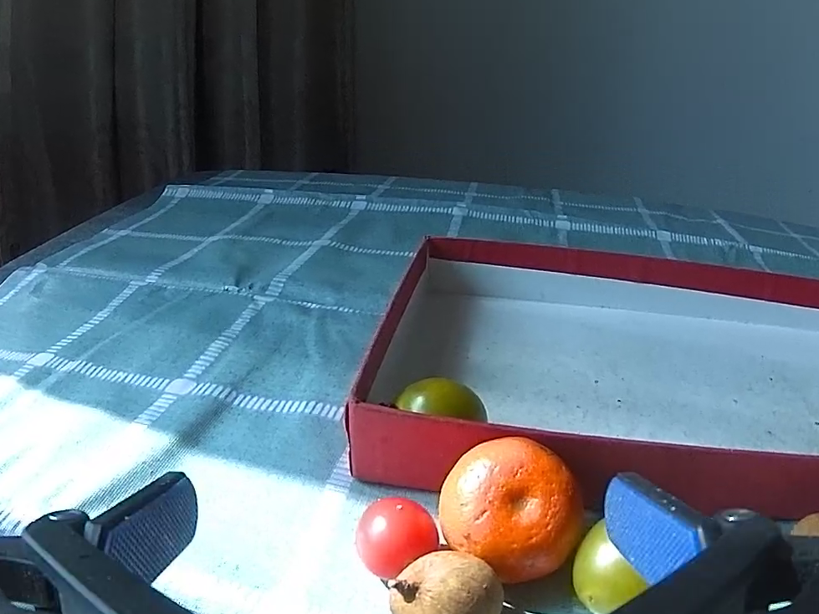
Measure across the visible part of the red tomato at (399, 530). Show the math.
Physical size ≈ 2.5 cm
Endpoints: (359, 557), (428, 512)
Apparent size = sqrt((428 - 359)^2 + (557 - 512)^2) = 82 px
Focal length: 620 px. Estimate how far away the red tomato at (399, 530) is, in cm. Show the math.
Distance from the camera = focal length * physical size / apparent size = 620 * 2.5 / 82 = 18.9 cm
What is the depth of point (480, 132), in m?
1.28
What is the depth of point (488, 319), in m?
0.35
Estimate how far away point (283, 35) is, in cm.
112.1
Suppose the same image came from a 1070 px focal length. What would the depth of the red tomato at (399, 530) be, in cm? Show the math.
Distance from the camera = focal length * physical size / apparent size = 1070 * 2.5 / 82 = 32.6 cm
